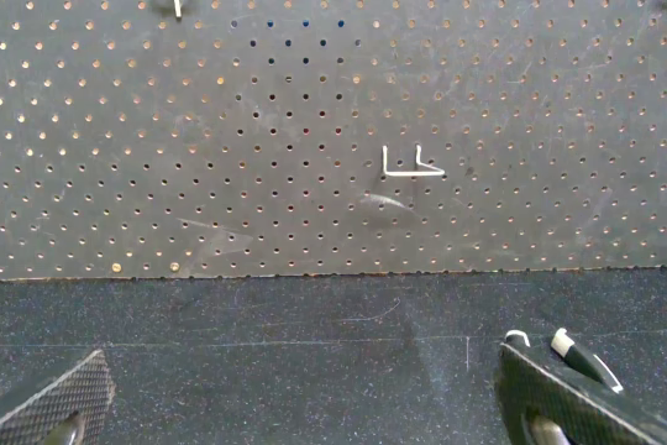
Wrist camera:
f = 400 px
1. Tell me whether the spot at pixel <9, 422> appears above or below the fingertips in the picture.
below
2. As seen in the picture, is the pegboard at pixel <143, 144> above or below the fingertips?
above
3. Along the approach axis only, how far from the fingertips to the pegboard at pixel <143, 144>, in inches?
9.4 in
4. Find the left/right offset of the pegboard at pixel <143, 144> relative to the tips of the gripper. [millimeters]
136 mm left
